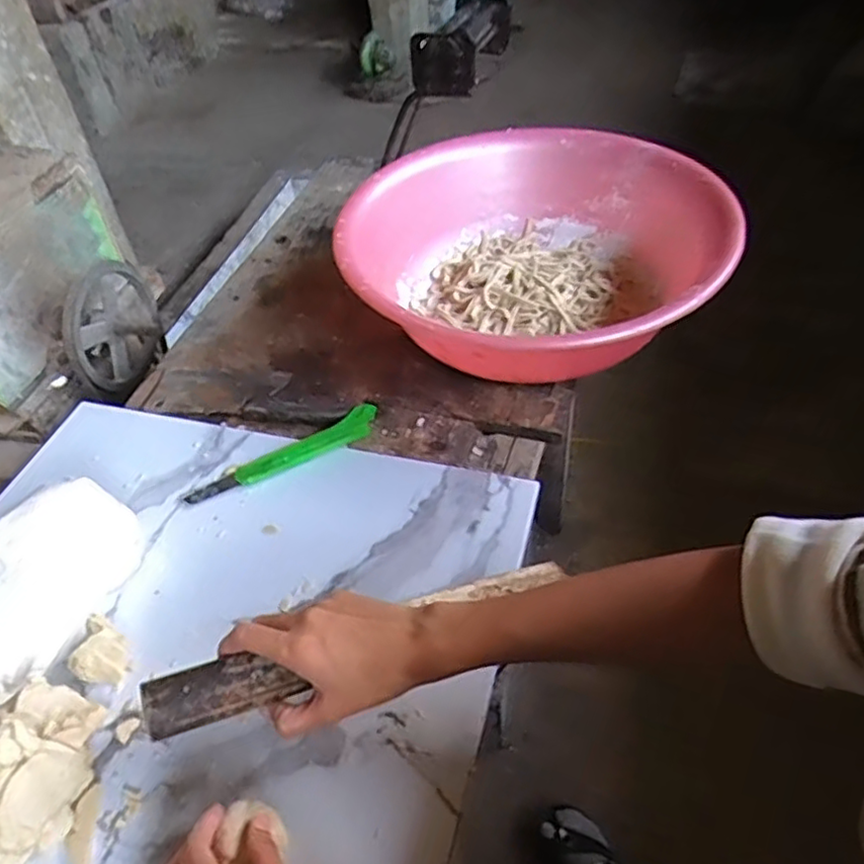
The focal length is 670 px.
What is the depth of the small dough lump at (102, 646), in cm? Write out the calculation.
Opposite edges: (110, 622), (78, 680)
Real span ≈ 5.0 cm
Span in pixels = √((110 − 78)² + (680 − 622)²) = 66 px
Distance from the camera = focal length × real span / span in pixels = 670 × 5.0 / 66 = 50.8 cm
